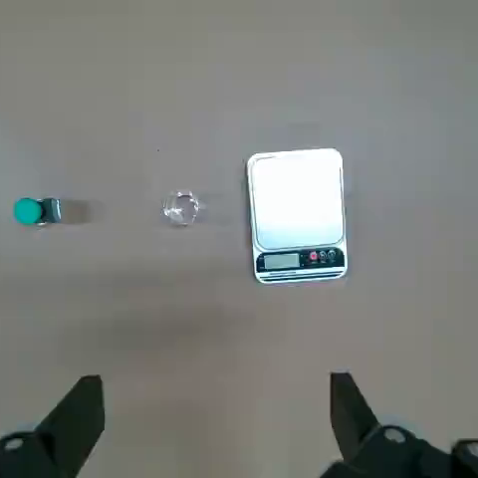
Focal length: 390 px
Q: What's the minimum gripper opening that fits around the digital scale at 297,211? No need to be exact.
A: roughly 15 cm
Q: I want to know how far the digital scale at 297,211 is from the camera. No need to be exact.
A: roughly 59 cm
